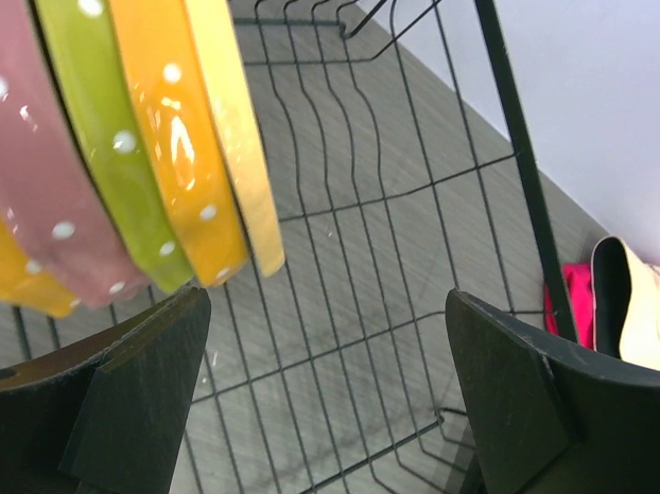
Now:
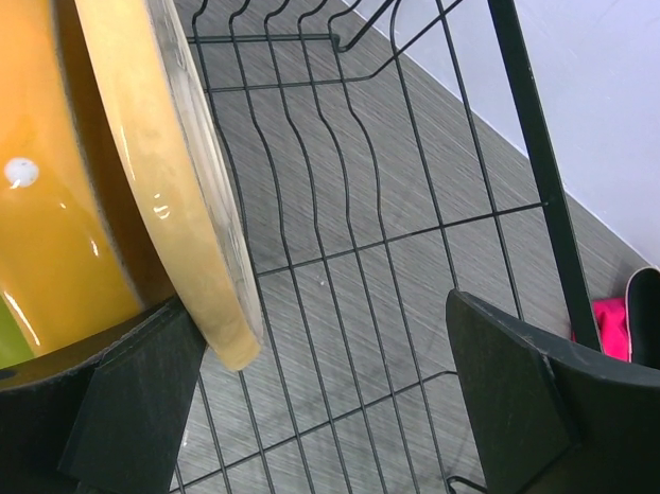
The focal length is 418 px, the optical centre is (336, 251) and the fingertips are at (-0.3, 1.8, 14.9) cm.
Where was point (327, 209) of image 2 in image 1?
[334, 172]
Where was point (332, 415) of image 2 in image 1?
[340, 347]
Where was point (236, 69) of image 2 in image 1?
[259, 49]
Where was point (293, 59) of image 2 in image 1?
[306, 43]
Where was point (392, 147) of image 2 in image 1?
[389, 123]
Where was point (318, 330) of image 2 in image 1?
[327, 275]
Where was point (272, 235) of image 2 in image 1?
[288, 192]
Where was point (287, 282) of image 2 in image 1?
[302, 232]
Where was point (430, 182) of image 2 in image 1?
[425, 155]
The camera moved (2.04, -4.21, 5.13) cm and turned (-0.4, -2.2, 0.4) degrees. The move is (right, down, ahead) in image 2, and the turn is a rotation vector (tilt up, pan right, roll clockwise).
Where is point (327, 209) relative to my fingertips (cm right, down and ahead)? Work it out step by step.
Same point in image 1: (334, 172)
Lens distortion: small
With the camera's turn undone = (334, 172) rotated by (0.4, 2.2, -0.4) degrees = (350, 169)
Shift in y = 169 - 209 = -40 px
Pixels from centre = 169 - 251 = -82 px
Depth = (focal length * move down - pixels from centre * move ahead) / shift = (418 * (-4.21) - (-82) * 5.13) / (-40) = (-1759.78 - (-420.66)) / (-40) = -1339.12 / (-40) = 33.5 cm
Right of the camera = (x - centre x) * depth / focal length = (327 - 336) * 33.5 / 418 = -0.7 cm
Down from the camera = (y - centre y) * depth / focal length = (209 - 251) * 33.5 / 418 = -3.4 cm
Offset = (right, down, depth) - fingertips = (-0.7, -3.4, 33.5) - (-0.3, 1.8, 14.9) = (-0.4, -5.2, 18.6) cm
Between the fingers? no
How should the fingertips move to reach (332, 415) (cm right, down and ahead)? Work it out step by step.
Same point in image 1: (340, 347)
Lens distortion: small
With the camera's turn undone = (340, 347) rotated by (0.4, 2.2, -0.4) degrees = (357, 344)
Shift in y = 344 - 415 = -71 px
Pixels from centre = 344 - 251 = 93 px
Depth = (focal length * move down - pixels from centre * move ahead) / shift = (418 * (-4.21) - 93 * 5.13) / (-71) = (-1759.78 - 477.09) / (-71) = -2236.87 / (-71) = 31.5 cm
Right of the camera = (x - centre x) * depth / focal length = (332 - 336) * 31.5 / 418 = -0.3 cm
Down from the camera = (y - centre y) * depth / focal length = (415 - 251) * 31.5 / 418 = 12.4 cm
Offset = (right, down, depth) - fingertips = (-0.3, 12.4, 31.5) - (-0.3, 1.8, 14.9) = (0.0, 10.6, 16.6) cm
Between the fingers? no
